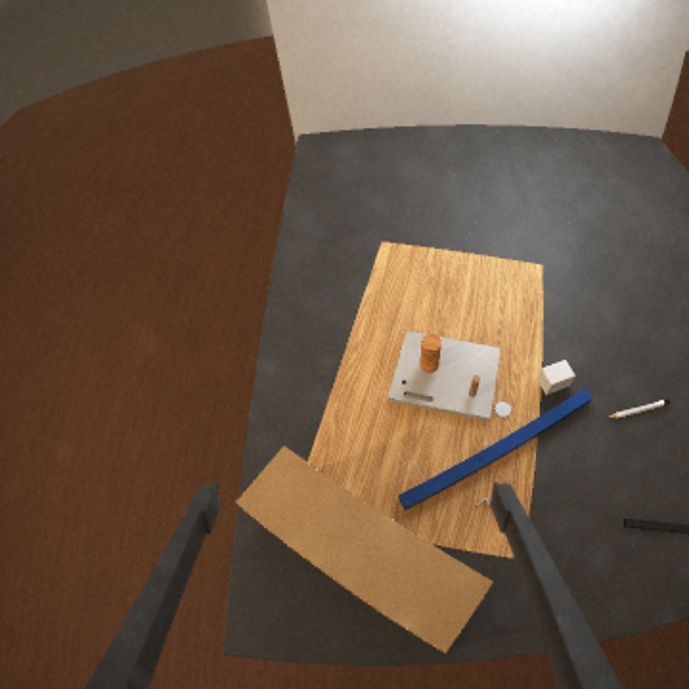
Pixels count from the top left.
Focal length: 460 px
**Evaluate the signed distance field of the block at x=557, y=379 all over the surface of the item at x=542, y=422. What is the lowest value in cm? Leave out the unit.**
1.7

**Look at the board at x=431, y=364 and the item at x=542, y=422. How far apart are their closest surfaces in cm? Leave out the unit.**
3.1

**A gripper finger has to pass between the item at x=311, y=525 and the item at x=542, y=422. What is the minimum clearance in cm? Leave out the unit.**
3.4

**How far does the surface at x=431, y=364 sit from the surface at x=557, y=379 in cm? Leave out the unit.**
16.6

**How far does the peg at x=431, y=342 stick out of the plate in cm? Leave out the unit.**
5.1

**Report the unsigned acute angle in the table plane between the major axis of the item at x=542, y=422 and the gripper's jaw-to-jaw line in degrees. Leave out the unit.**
25

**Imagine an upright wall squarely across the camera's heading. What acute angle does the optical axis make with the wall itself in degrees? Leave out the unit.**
36

